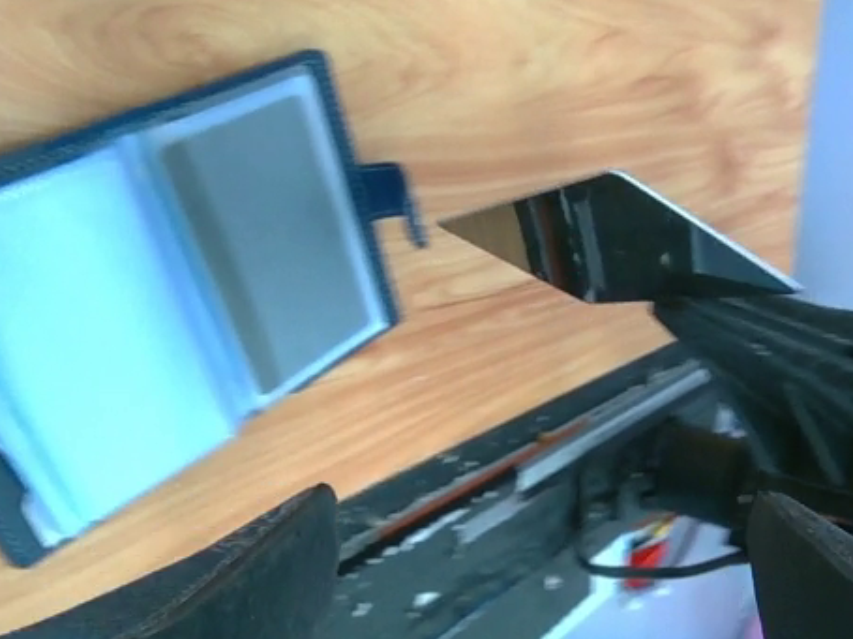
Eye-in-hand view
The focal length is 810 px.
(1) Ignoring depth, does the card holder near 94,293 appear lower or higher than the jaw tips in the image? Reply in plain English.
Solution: In the image, the card holder near 94,293 appears higher than the jaw tips.
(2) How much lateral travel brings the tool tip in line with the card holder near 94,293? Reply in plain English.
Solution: The left-right offset of the card holder near 94,293 with respect to the end effector is 12.3 centimeters to the left.
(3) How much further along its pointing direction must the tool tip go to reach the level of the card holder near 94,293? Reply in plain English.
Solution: Along where the gripper points, the separation between its tips and the card holder near 94,293 is 8.3 centimeters.
